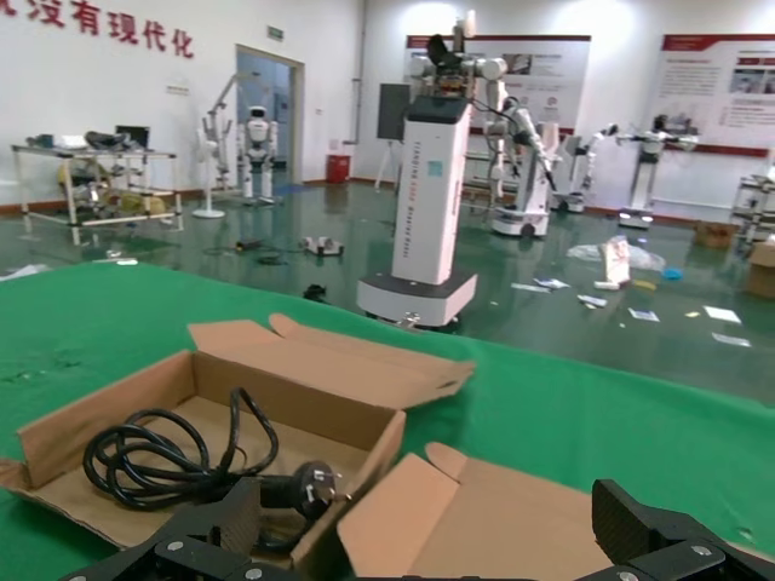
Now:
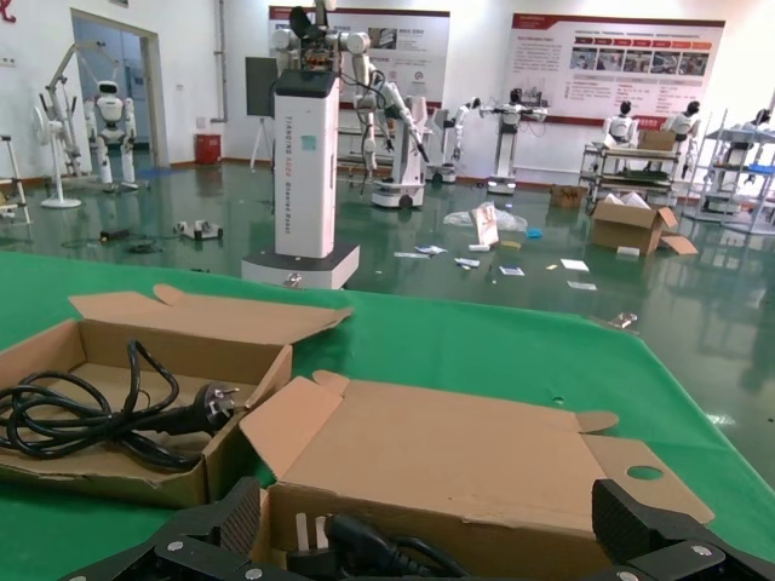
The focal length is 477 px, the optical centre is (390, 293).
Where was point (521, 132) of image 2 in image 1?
[663, 162]
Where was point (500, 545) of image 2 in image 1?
out of view
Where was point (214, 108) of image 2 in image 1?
[347, 131]
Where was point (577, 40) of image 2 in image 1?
[740, 61]
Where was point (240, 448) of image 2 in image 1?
[334, 545]
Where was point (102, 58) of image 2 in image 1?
[256, 86]
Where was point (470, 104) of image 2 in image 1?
[606, 131]
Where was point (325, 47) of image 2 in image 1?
[459, 74]
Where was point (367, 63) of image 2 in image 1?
[502, 89]
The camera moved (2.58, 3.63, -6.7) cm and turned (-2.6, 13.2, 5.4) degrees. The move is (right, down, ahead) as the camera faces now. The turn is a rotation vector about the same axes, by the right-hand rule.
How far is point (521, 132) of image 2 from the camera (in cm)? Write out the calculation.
Same point in image 1: (663, 162)
Lens distortion: small
Corrected for the turn = (663, 162) rotated by (2.6, -13.2, -5.4) degrees = (522, 133)
Disparity in x = 522 - 521 = 1 px, too small to triangulate
Depth ≈ 645.2 cm
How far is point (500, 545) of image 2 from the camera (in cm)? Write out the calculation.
Same point in image 1: out of view, so can't triangulate
Depth ≈ 28.1 cm
